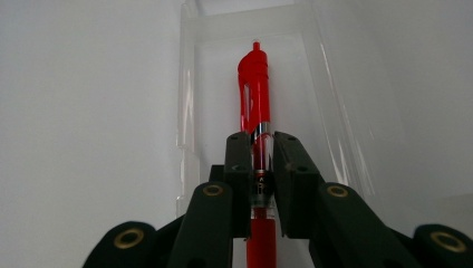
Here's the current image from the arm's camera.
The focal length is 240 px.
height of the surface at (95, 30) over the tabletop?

~0.000 m

